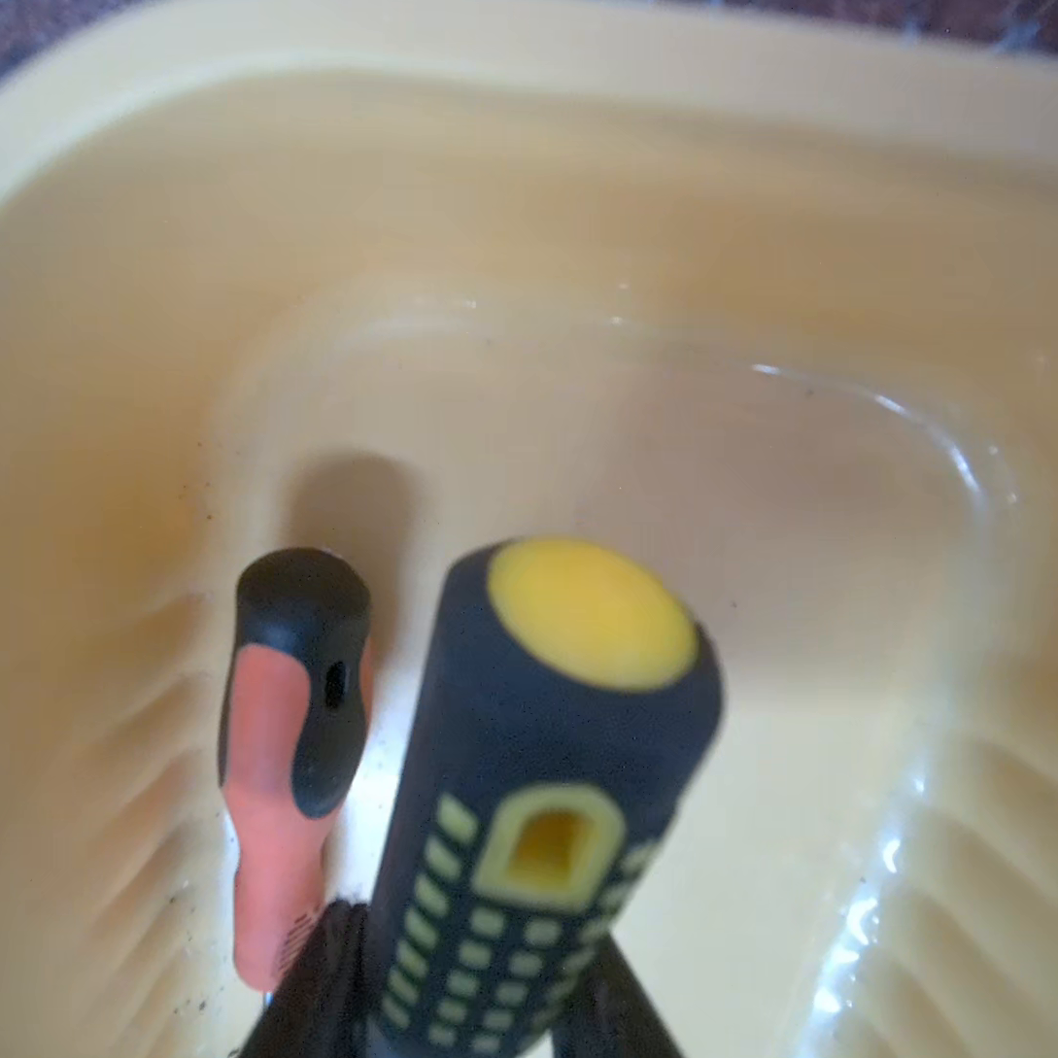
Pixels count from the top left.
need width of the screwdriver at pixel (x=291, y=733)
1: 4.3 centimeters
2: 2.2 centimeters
2
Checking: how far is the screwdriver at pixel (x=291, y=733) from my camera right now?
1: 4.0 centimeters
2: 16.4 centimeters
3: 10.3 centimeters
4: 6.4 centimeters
3
